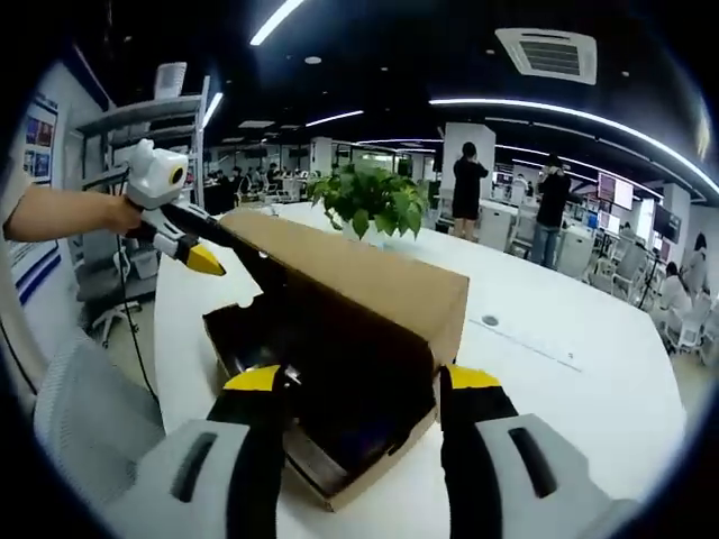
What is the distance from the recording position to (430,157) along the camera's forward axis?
5.479 m

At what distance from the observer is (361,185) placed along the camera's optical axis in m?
0.625

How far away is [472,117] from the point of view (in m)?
4.171

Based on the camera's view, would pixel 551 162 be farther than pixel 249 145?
No

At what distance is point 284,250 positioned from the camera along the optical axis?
180mm

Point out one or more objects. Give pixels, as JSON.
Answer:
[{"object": "lid", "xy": [360, 275]}]

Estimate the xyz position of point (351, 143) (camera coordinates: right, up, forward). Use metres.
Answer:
(-0.248, 3.327, 5.822)

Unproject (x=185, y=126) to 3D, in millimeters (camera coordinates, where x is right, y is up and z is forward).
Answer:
(-2366, 1894, 2135)

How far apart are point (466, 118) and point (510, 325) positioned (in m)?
5.679

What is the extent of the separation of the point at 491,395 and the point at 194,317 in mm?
529

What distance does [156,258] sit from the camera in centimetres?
182.7

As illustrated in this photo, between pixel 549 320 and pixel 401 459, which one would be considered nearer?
pixel 401 459

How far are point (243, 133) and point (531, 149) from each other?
7.579 meters

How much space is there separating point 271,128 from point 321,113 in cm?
161.0

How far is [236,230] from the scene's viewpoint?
23.7 cm

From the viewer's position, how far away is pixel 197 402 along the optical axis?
23.0 centimetres

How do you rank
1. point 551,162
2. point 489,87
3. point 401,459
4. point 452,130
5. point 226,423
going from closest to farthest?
point 226,423 < point 401,459 < point 551,162 < point 489,87 < point 452,130

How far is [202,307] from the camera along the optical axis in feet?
1.463
